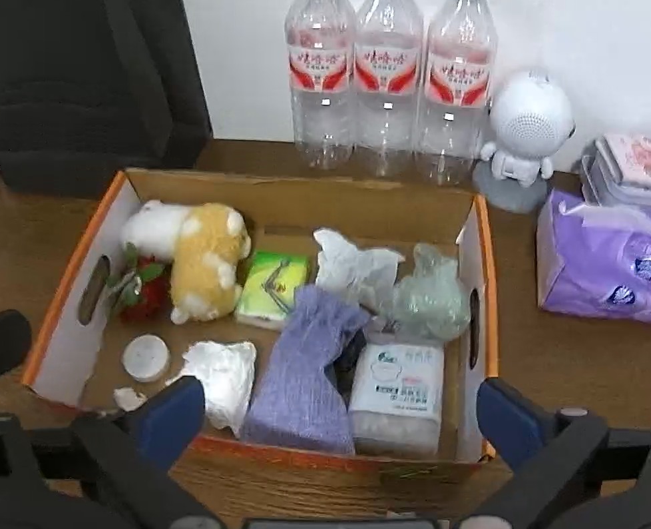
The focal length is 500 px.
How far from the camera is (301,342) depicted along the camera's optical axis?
1.123 feet

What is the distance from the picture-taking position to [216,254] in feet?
1.284

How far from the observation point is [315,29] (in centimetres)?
38.9

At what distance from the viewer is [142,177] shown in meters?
0.430

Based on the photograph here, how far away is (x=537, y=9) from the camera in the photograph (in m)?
0.373

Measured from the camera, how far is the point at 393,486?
32.4 centimetres

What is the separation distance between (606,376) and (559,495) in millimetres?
370

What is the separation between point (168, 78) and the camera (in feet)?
1.451

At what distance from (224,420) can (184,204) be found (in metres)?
0.208

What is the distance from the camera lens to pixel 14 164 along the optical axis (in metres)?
0.492

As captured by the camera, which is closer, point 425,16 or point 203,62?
point 425,16

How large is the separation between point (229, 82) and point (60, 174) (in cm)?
21.6

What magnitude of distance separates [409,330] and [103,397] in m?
0.253

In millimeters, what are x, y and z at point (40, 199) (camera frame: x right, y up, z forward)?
(-339, 77, 517)

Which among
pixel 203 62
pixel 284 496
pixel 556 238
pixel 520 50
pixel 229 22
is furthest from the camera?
pixel 203 62

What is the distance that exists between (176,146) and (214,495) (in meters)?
0.337

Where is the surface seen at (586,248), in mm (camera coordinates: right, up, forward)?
(210, 13, 360)

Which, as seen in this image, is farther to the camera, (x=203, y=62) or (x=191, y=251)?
(x=203, y=62)

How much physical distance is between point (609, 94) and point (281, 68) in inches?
13.38

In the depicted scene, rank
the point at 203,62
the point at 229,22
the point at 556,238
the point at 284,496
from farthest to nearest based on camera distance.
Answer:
the point at 203,62
the point at 229,22
the point at 556,238
the point at 284,496

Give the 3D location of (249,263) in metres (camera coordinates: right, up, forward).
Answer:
(-0.067, 0.001, 0.437)

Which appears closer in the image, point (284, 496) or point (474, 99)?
point (284, 496)

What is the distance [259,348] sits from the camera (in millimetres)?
392
